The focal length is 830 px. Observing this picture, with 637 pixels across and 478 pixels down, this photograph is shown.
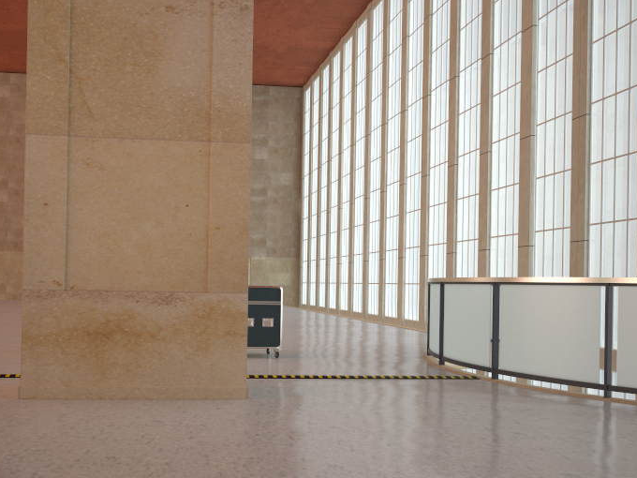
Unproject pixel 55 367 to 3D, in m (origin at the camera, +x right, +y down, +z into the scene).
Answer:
(-3.50, 1.71, 10.77)

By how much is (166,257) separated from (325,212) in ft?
154

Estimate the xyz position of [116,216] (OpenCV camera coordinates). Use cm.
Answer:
(-273, -31, 1106)

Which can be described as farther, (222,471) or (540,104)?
(540,104)

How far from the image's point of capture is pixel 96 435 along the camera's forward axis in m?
8.29

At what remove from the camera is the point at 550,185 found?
2597 centimetres

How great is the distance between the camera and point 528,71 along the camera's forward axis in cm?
2738

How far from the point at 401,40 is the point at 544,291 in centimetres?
3017

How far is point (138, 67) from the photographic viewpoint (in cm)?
1123

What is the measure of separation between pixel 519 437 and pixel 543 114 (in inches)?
757

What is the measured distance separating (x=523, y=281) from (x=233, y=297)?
5.07 metres

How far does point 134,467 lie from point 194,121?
568 cm

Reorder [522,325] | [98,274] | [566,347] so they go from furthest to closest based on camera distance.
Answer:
[522,325] → [566,347] → [98,274]

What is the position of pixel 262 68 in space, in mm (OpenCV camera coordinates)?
(-4130, -12452, 61332)

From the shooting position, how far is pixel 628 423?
10.1 metres

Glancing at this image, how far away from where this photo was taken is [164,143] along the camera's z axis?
36.9 feet

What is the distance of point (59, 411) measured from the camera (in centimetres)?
969

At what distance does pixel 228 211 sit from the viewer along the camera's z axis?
37.2ft

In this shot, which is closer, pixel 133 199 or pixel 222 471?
pixel 222 471

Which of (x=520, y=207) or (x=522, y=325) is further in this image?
(x=520, y=207)

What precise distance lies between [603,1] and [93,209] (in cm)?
1747

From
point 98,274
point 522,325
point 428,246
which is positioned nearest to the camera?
point 98,274

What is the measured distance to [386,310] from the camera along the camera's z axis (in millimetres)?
42609
